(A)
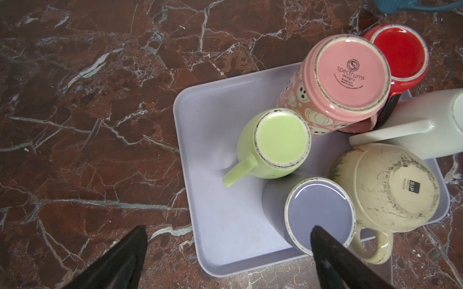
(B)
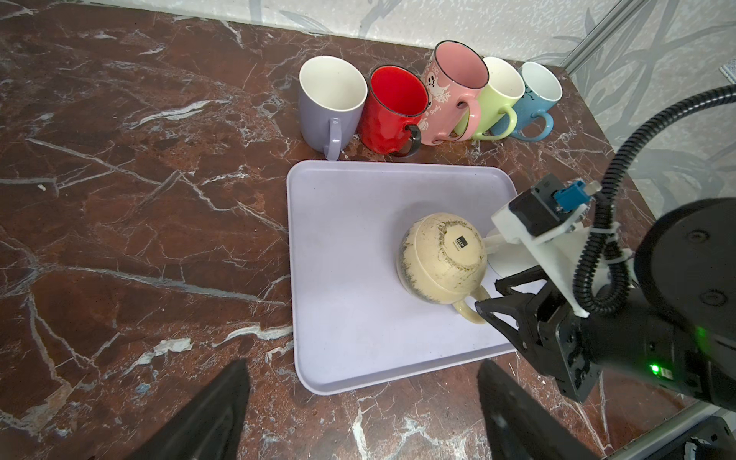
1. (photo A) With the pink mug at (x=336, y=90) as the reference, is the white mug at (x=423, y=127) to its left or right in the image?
right
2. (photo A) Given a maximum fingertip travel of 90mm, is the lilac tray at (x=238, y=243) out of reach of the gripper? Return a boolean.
true
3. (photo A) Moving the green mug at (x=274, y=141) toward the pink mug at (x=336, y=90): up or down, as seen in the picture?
up
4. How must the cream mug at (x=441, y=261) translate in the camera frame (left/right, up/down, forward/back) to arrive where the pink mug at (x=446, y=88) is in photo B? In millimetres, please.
right 30mm, up 210mm and forward 79mm
